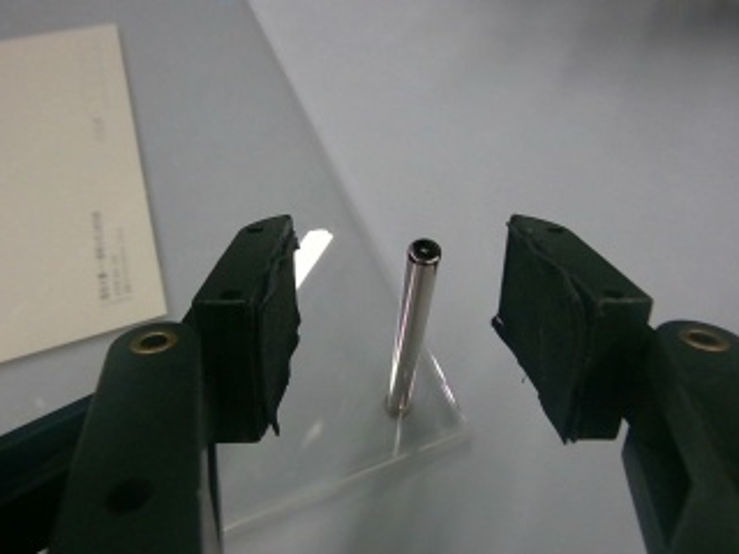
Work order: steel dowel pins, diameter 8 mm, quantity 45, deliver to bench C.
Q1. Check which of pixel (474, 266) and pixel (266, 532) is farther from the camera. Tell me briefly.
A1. As for pixel (474, 266) and pixel (266, 532), the farther away is pixel (474, 266).

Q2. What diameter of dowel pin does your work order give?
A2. 8 mm

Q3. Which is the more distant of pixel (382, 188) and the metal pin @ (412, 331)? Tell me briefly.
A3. Of the two, pixel (382, 188) and the metal pin @ (412, 331), the farther is pixel (382, 188).

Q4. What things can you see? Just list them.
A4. Metal pin, clear sheet, beige card, gripper jaws, grey surface

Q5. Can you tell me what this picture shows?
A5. A shiny metal pin stands upright near the corner of a clear plastic sheet, between the two dark jaws of my gripper.

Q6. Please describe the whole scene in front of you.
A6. My two dark gripper jaws are open on either side of an upright silvery pin. The pin stands near the corner of a clear sheet on a plain grey surface. A beige card with some small printed text lies off to the left.

